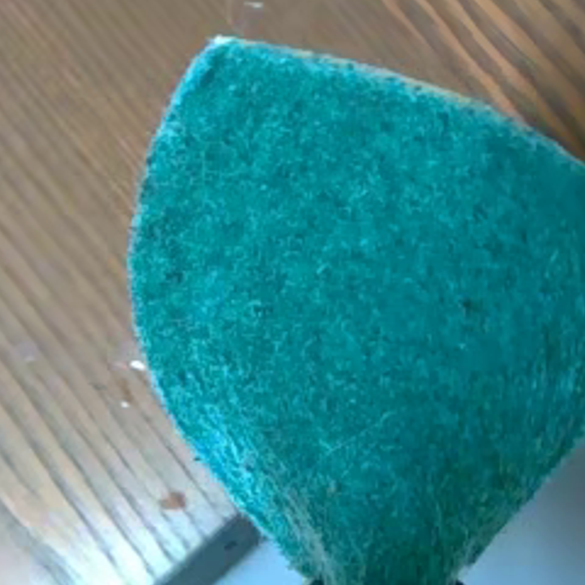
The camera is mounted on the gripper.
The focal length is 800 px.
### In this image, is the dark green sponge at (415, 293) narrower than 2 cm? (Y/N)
N.

